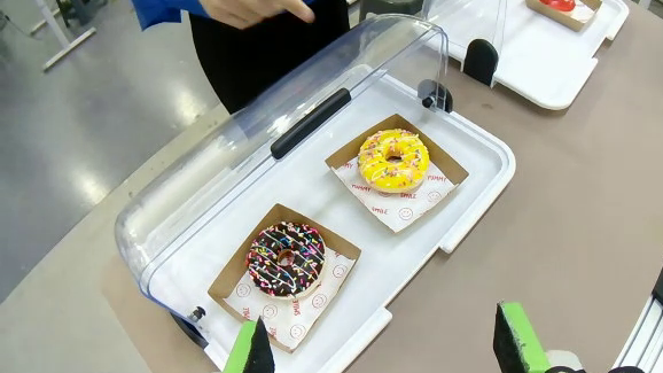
Query: Quick check: width of the yellow donut near (394, 160) (cm)? Answer in JSON.
Result: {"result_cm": 9.1}
Query: Report the depth value at the sprinkled chocolate donut near (287, 251). Give it in cm. Answer in JSON.
Result: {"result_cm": 46.9}
Query: The yellow donut near (394, 160) — depth (cm)? Answer in JSON.
Result: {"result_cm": 54.6}
